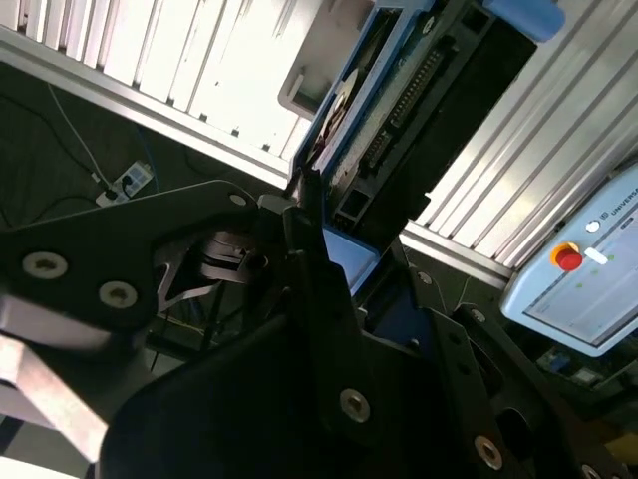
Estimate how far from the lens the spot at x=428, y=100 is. 10.2 centimetres
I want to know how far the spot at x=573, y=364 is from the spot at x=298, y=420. 216.1 centimetres
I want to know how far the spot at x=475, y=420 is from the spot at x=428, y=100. 7.5 centimetres
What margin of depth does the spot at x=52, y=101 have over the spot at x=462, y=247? 68.2 centimetres
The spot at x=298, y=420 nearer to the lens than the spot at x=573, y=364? yes
